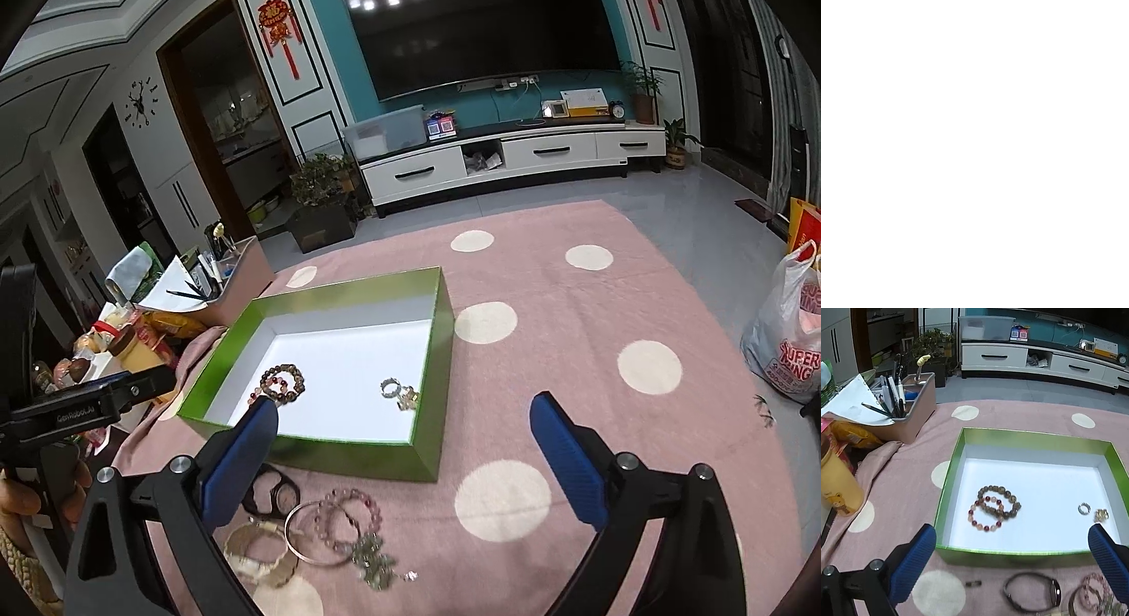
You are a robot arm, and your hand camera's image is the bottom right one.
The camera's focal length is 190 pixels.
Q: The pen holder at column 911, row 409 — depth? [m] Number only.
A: 0.383
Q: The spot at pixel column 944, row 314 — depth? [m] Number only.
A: 1.510
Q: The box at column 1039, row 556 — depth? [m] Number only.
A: 0.171
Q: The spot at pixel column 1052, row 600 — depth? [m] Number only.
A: 0.181
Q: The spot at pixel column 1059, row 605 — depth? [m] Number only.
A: 0.162
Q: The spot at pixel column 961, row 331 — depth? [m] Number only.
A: 1.423
